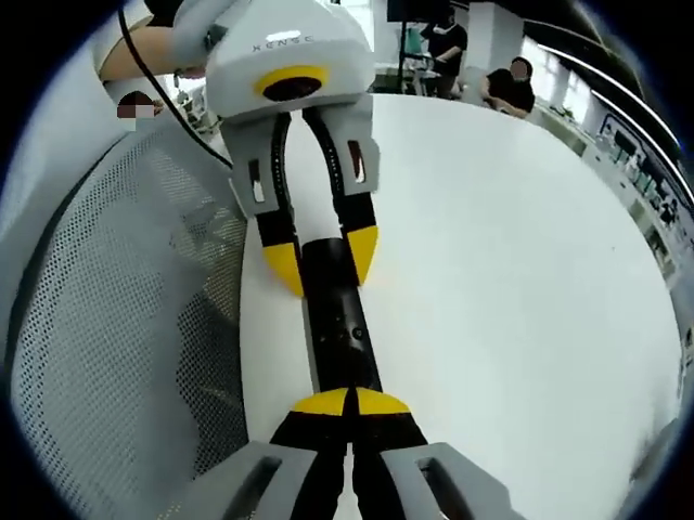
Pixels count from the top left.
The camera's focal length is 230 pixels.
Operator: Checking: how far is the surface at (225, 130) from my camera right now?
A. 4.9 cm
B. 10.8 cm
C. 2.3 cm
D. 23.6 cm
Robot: B
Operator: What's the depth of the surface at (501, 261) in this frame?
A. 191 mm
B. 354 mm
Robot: A
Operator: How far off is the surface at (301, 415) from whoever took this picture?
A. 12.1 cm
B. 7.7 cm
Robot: B
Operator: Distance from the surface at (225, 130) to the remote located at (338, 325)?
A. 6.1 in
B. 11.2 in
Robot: A
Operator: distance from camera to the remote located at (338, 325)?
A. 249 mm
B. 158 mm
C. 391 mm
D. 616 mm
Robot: B
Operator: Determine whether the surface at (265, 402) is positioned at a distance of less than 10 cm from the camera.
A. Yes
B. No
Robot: B
